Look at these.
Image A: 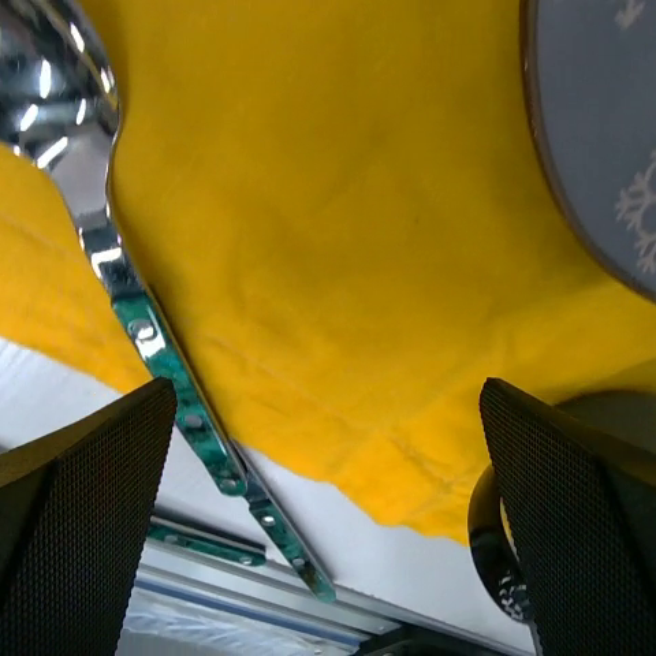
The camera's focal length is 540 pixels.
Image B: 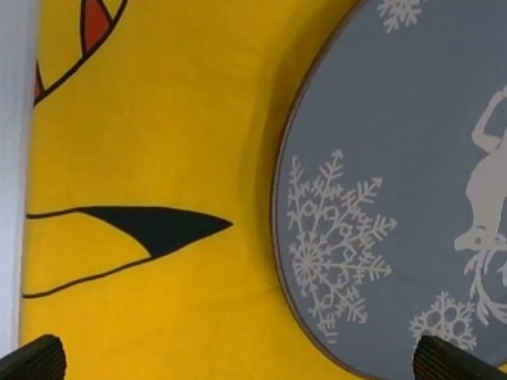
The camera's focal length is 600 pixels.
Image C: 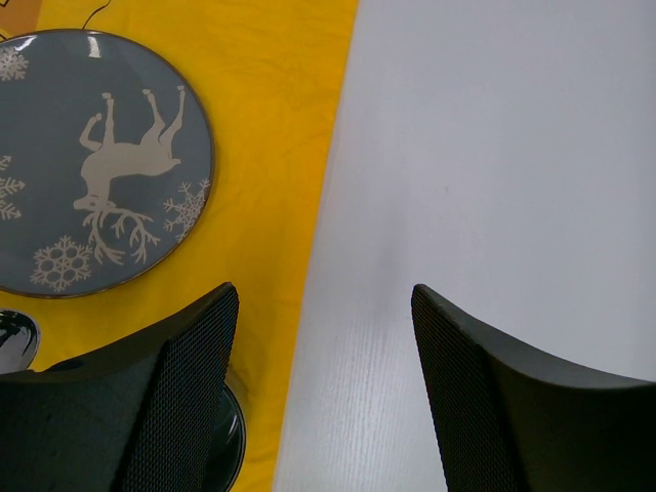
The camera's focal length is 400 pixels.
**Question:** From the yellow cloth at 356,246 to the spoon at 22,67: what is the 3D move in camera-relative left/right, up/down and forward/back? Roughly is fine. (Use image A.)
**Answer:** left: 7 cm, up: 3 cm, back: 5 cm

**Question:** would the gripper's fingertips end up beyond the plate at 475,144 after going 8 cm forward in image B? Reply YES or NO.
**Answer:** NO

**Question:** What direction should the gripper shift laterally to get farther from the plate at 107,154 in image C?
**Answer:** right

